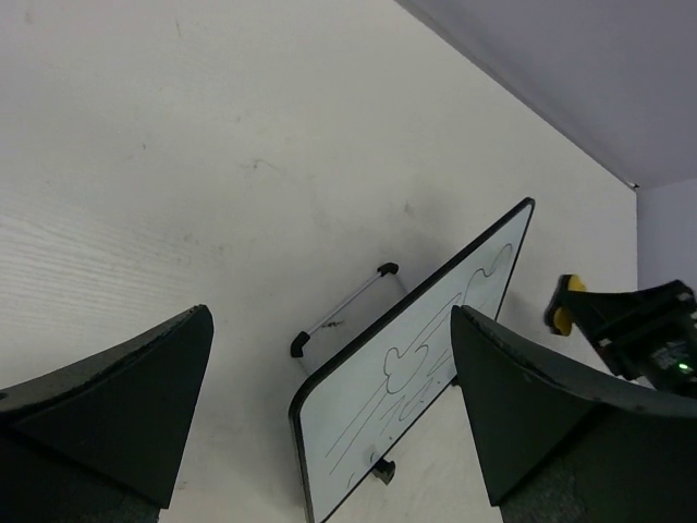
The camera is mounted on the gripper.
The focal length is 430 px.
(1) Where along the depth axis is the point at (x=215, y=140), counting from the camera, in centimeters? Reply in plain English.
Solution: The point at (x=215, y=140) has a depth from the camera of 37.8 cm.
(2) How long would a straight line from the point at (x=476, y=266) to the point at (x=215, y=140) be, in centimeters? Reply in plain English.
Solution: The distance from the point at (x=476, y=266) to the point at (x=215, y=140) is 25.1 cm.
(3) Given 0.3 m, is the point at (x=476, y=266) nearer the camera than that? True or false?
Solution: False
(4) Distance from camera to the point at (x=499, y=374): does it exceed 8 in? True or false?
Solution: False
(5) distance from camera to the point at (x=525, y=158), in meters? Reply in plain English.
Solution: The estimated depth of the point at (x=525, y=158) from the camera is 0.664 m.
